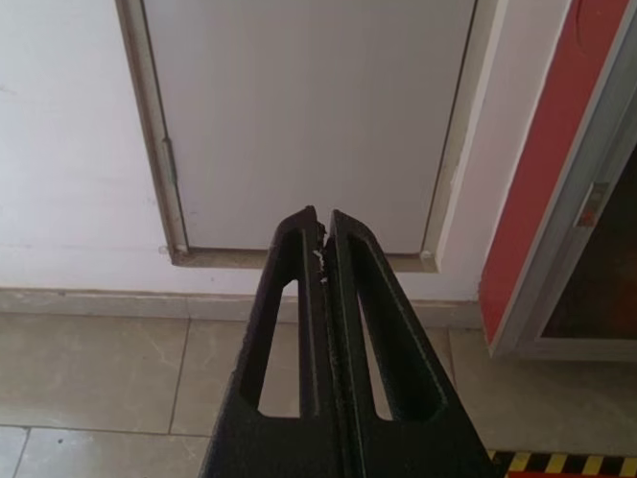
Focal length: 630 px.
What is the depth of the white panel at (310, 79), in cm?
103.6
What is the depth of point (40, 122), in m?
1.089
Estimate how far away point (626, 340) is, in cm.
115.5
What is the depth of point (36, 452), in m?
1.264
